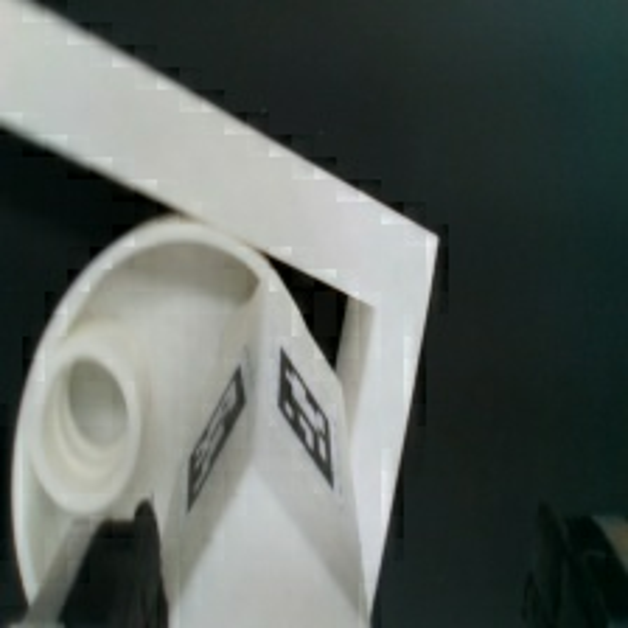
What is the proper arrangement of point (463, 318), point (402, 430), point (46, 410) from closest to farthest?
point (46, 410)
point (402, 430)
point (463, 318)

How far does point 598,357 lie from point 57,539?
0.785 feet

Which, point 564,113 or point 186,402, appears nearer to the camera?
point 186,402

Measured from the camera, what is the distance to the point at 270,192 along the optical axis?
0.14m

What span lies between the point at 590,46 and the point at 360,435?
14.8 cm

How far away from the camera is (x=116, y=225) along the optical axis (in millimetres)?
160

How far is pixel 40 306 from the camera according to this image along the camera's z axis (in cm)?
15.7

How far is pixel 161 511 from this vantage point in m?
0.17

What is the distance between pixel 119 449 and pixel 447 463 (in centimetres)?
13.9

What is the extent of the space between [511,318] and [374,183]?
7.7cm

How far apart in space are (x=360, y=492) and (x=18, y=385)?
124 millimetres

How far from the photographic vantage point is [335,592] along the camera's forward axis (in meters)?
0.09

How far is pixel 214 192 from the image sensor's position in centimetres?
13.9

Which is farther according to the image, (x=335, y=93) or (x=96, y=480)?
(x=335, y=93)

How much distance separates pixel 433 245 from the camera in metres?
0.16

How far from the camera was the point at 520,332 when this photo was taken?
20.7cm

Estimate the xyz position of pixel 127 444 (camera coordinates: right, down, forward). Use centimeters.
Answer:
(-6.3, 2.5, 14.7)

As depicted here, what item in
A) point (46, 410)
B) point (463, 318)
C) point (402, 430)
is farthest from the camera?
point (463, 318)

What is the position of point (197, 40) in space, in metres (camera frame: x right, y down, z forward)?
(-0.044, -0.055, 0.161)

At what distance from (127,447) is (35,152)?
0.214ft

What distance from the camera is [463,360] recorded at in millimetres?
201

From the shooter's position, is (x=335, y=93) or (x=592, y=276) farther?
(x=592, y=276)

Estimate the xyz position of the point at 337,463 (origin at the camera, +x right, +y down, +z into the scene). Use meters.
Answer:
(0.005, 0.023, 0.119)
